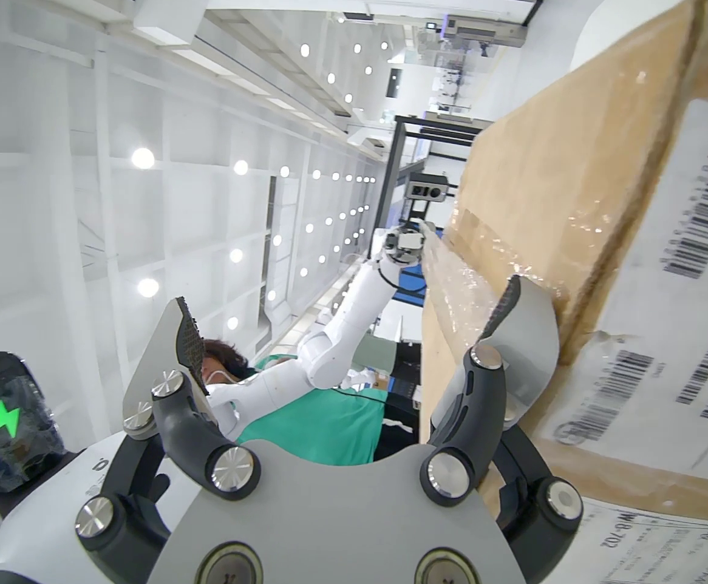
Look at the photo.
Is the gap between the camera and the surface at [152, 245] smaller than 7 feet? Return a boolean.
false

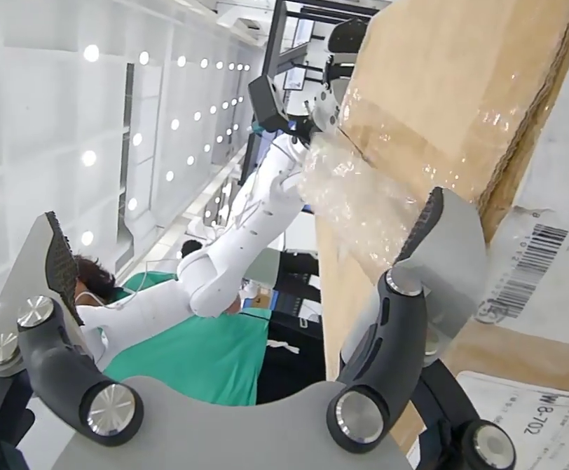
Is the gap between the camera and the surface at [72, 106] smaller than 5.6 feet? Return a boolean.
false

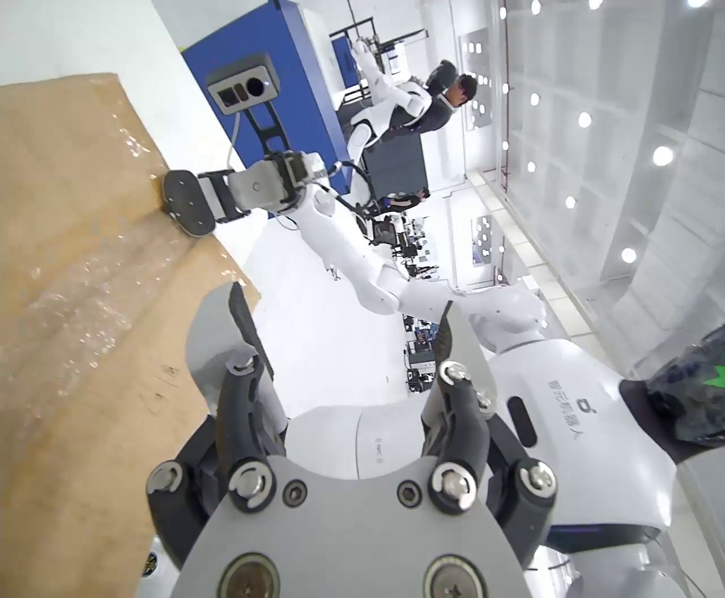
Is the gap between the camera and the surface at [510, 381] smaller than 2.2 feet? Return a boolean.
true

